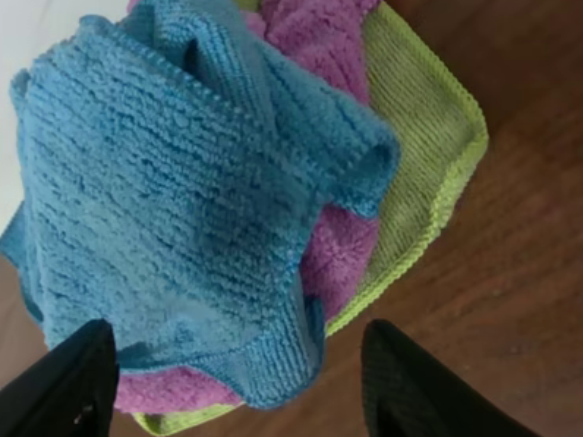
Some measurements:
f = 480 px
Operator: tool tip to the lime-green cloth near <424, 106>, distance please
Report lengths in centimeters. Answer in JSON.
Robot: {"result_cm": 11.0}
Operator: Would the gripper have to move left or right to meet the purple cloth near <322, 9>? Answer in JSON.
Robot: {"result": "right"}
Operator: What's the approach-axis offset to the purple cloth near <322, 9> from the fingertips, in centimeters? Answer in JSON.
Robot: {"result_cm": 10.3}
